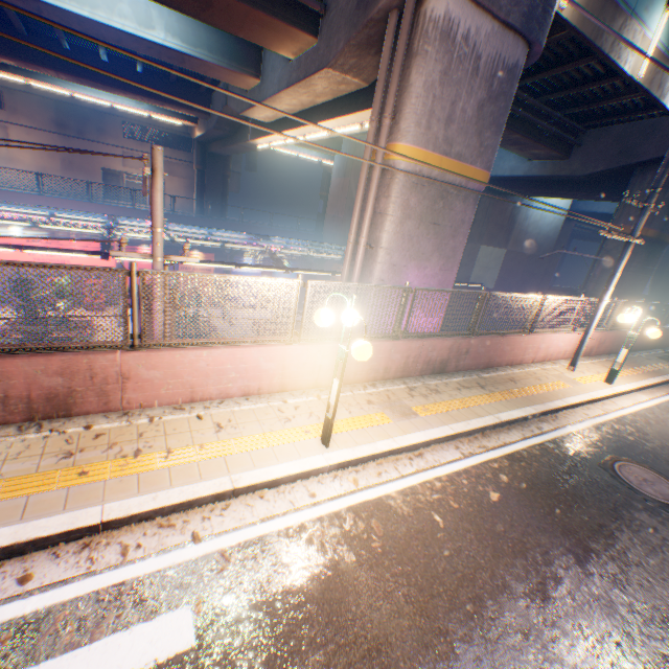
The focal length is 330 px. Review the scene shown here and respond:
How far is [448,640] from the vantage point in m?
3.26

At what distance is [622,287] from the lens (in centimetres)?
1556

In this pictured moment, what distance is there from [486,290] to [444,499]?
2409 centimetres

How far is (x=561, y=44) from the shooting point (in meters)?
10.5

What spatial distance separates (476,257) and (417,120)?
18600 mm

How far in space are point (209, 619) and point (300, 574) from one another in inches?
37.0

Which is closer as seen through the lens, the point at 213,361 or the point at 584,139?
the point at 213,361

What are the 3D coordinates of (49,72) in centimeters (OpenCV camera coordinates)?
(-1613, -1482, 1894)

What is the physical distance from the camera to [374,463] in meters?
5.39

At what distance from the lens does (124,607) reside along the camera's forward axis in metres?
3.04

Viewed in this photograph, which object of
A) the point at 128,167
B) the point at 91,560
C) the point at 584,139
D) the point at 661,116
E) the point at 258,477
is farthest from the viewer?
the point at 128,167

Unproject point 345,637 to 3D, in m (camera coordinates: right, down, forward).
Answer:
(0.10, 2.83, 3.13)

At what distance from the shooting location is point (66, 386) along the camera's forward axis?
4648mm

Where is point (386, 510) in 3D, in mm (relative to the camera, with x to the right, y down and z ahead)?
(708, 2411, 4578)

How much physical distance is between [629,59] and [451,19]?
8.64 metres

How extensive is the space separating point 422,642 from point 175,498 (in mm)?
3003

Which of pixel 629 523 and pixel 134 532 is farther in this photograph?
pixel 629 523

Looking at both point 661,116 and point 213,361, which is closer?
point 213,361

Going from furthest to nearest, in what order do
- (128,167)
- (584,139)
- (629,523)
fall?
(128,167)
(584,139)
(629,523)

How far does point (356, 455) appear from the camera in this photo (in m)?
5.21

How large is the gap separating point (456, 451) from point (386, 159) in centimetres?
657

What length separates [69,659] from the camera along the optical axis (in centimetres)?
267

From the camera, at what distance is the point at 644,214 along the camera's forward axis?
9125 mm
